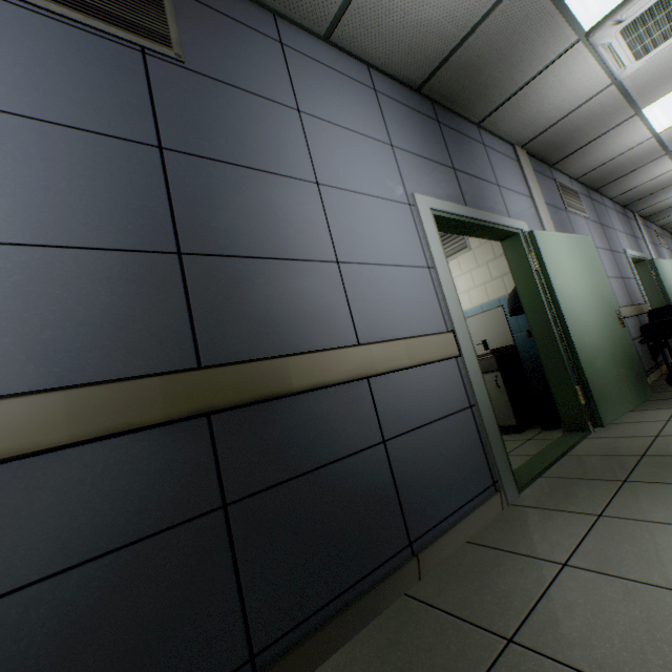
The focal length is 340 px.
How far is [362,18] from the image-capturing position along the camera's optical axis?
2248mm

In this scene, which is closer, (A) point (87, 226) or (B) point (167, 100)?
(A) point (87, 226)

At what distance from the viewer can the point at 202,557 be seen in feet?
3.67

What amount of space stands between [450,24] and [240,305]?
2.65m

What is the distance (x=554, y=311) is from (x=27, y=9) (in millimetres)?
4060

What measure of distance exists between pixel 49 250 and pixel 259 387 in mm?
835

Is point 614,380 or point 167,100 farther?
point 614,380

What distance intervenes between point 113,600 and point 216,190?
1.53 m

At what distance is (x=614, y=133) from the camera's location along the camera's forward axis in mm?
4359

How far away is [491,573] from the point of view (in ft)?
4.90

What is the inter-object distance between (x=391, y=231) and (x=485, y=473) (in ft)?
5.42

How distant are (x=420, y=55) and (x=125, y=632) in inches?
145

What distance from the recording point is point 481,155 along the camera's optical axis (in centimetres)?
346

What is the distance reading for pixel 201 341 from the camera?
1306 mm

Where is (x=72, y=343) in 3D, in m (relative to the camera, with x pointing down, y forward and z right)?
(0.03, 1.07, -0.84)

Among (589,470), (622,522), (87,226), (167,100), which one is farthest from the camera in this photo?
(589,470)

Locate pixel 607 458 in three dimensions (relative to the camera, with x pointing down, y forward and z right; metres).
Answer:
(0.90, 2.46, 1.99)

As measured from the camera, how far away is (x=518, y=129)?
3.80 m

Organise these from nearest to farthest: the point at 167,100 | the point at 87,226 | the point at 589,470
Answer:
the point at 87,226 < the point at 167,100 < the point at 589,470

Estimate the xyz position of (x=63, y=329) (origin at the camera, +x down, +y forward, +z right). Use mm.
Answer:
(-22, 1067, -866)

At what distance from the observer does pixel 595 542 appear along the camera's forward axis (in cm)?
154

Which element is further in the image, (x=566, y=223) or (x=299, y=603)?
(x=566, y=223)

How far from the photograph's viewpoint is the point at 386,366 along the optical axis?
5.83 feet
